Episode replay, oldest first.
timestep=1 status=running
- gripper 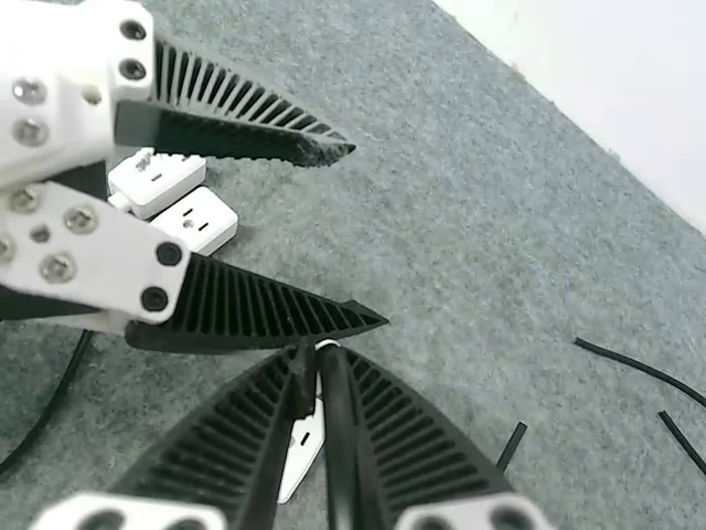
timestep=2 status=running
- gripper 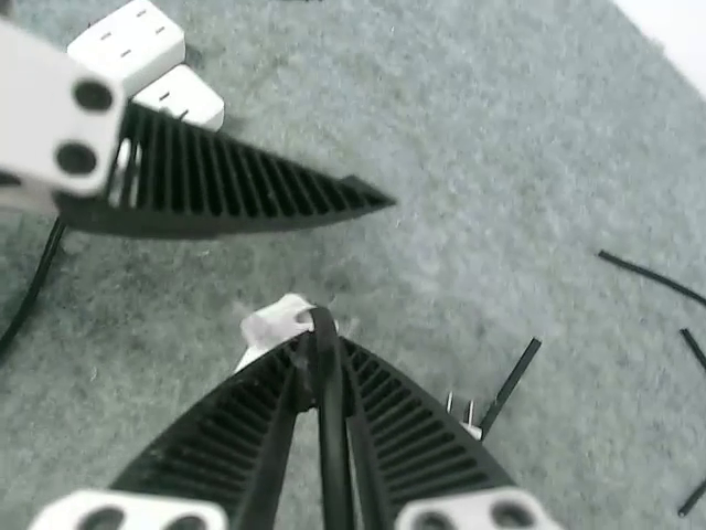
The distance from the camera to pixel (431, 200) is 0.279 metres.
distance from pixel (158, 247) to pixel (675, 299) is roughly 0.305 metres
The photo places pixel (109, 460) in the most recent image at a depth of 0.200 metres.
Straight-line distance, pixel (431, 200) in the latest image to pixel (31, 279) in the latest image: 0.196 metres.
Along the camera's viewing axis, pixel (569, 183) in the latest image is 0.314 metres out.
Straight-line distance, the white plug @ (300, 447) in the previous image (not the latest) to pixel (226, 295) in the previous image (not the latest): 0.148 metres.
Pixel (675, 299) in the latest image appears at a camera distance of 0.315 metres.
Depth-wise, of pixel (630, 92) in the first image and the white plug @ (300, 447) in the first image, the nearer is the white plug @ (300, 447) in the first image.
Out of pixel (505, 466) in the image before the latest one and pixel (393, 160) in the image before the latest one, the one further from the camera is pixel (393, 160) in the image before the latest one.
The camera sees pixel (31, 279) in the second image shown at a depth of 0.211 metres.
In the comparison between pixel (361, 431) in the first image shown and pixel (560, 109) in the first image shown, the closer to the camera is pixel (361, 431) in the first image shown.
